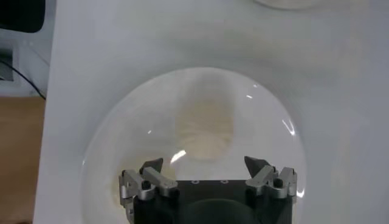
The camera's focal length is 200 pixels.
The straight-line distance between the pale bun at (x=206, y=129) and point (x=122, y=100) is twelve centimetres.
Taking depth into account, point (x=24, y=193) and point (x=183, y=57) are one hundred nine centimetres apart.
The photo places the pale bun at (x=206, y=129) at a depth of twenty-eight centimetres.
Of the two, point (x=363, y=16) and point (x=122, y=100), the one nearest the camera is point (x=122, y=100).
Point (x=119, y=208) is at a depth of twenty-six centimetres.
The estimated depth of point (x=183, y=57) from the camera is twenty-eight centimetres.
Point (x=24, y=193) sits ninety-one centimetres from the camera.
